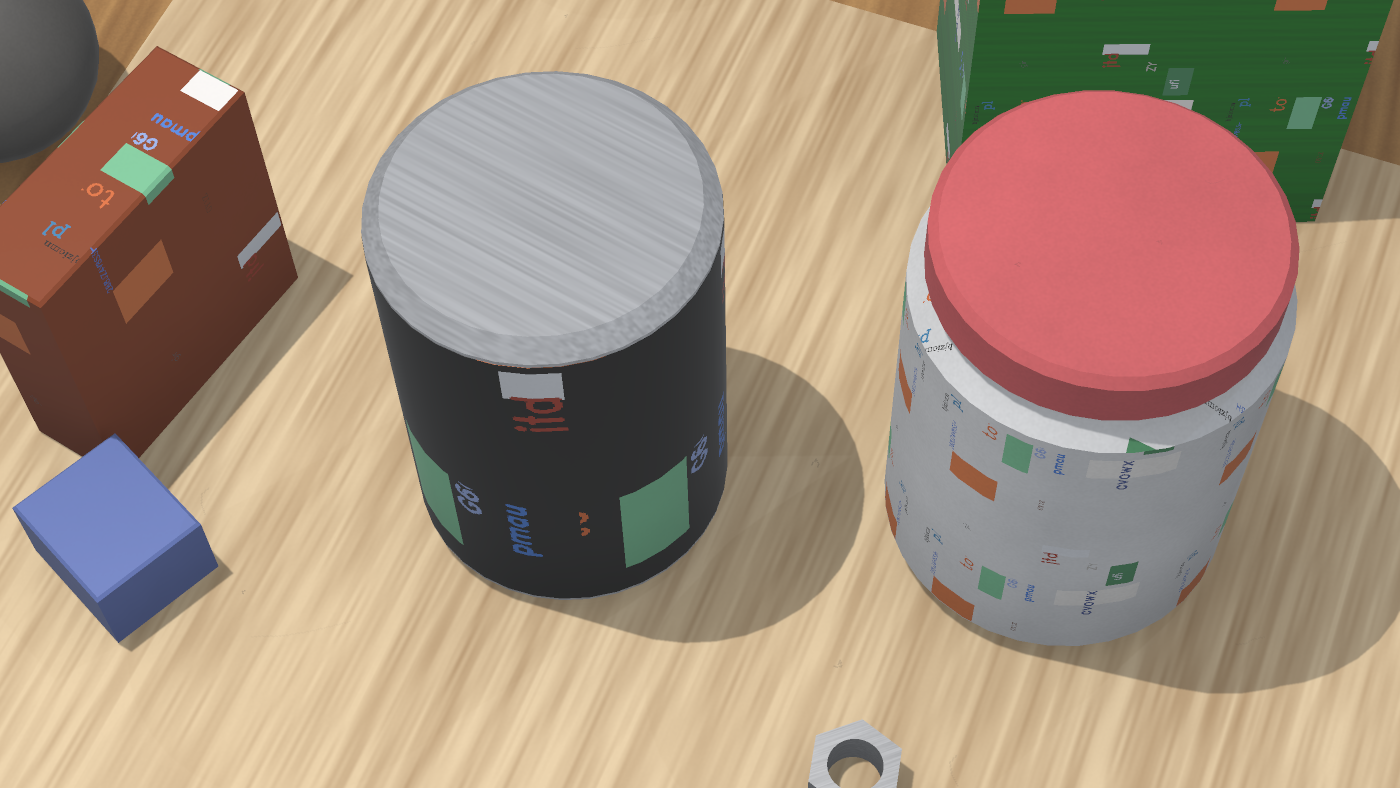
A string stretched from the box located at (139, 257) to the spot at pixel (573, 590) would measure 12 cm.
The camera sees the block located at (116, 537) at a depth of 53 cm.
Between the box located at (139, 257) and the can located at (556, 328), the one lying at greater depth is the box.
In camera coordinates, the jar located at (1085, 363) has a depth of 44 cm.
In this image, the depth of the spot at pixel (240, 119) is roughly 53 cm.
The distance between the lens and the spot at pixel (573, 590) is 53 cm.
